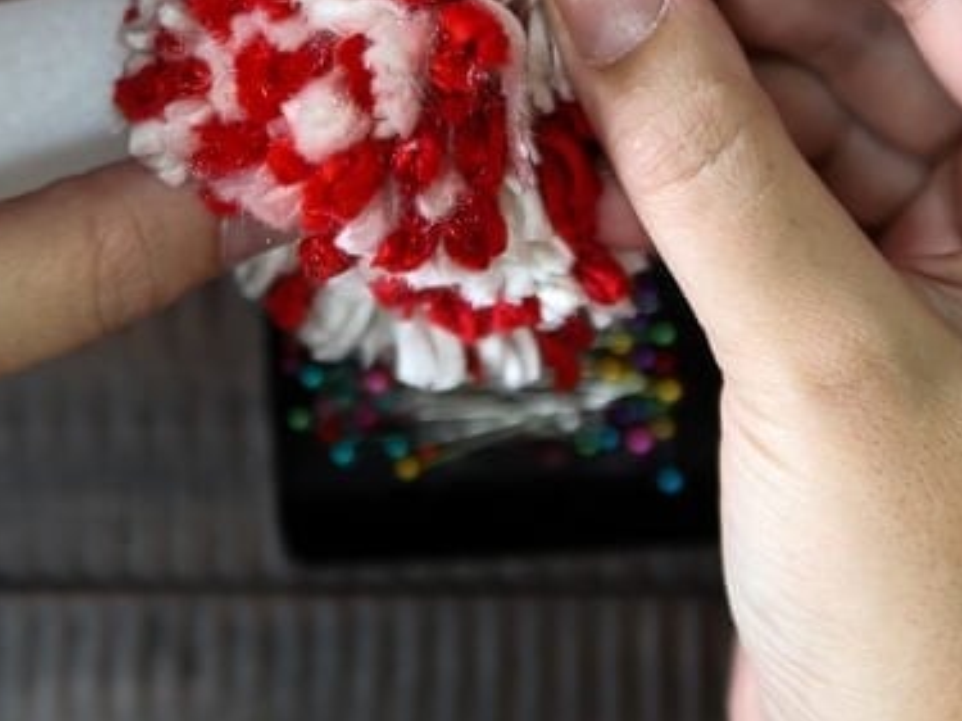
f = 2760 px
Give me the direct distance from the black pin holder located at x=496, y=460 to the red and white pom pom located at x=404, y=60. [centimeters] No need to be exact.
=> 13
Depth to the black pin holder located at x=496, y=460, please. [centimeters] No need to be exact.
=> 45
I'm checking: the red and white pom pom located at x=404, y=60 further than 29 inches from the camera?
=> No.
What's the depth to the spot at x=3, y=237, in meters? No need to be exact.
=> 0.36
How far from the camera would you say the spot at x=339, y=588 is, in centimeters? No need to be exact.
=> 46
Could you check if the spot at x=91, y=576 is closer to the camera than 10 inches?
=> No.
